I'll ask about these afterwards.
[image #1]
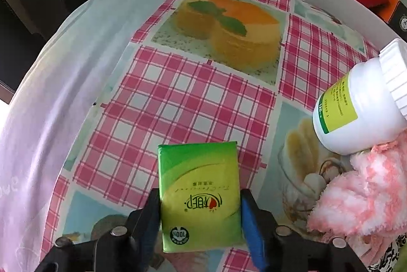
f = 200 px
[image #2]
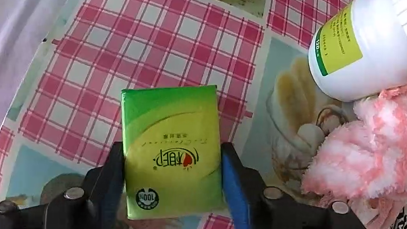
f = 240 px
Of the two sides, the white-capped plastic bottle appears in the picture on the right.
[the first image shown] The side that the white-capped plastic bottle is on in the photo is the right.
